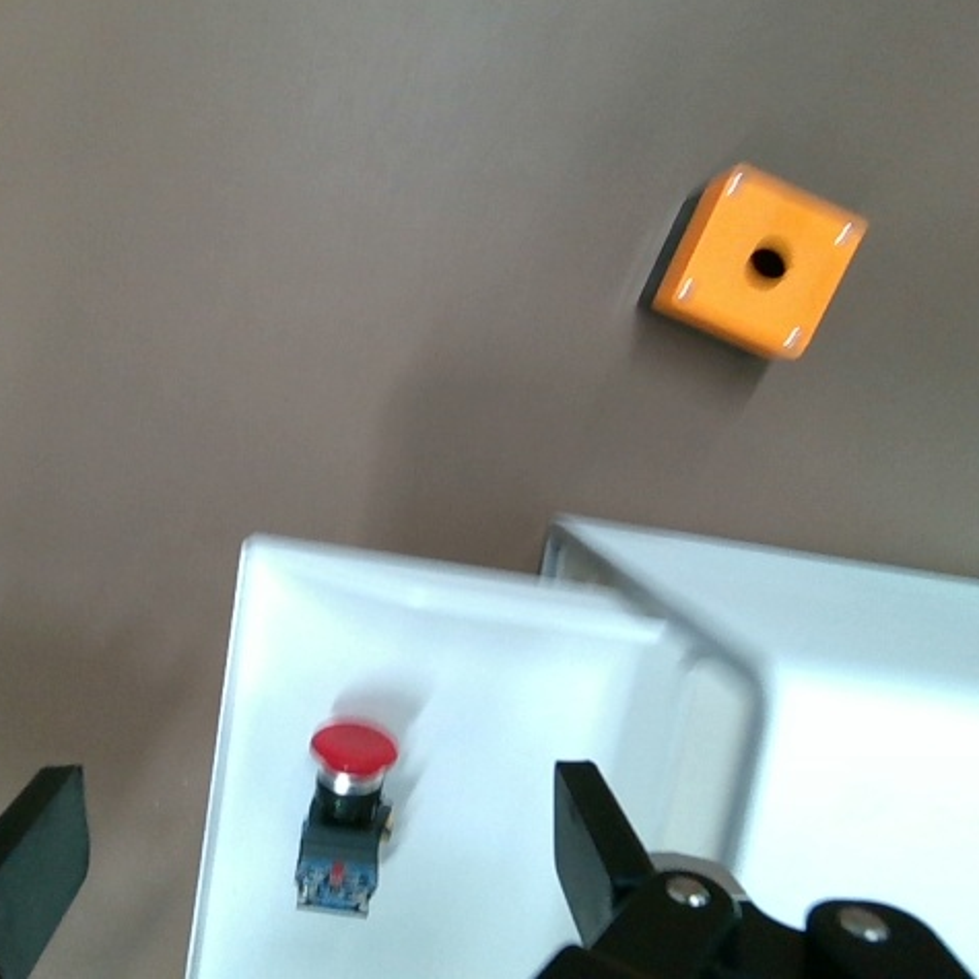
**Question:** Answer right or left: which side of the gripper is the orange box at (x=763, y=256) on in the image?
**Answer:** Right

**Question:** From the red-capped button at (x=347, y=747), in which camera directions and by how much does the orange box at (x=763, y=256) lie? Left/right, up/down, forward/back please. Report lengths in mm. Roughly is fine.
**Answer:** 220 millimetres to the right, 235 millimetres up, 81 millimetres forward

